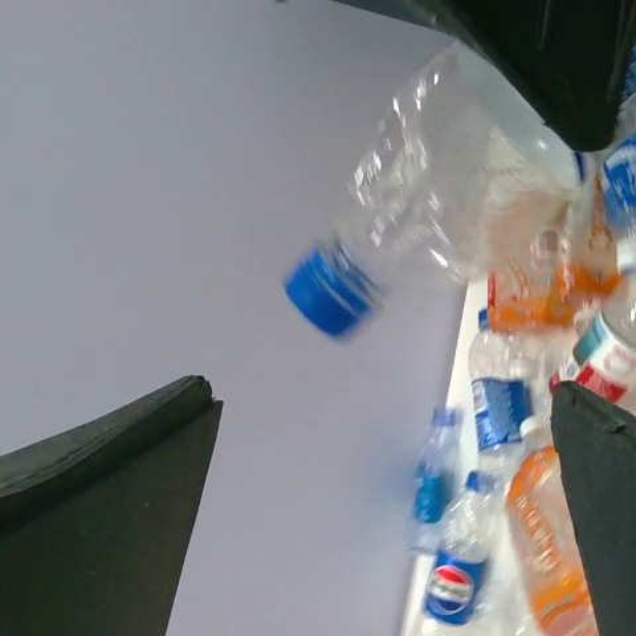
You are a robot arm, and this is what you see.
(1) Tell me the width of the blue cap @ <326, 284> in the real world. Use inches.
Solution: 1.2
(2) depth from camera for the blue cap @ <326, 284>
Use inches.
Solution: 7.8
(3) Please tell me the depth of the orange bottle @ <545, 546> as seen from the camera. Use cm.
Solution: 48.2
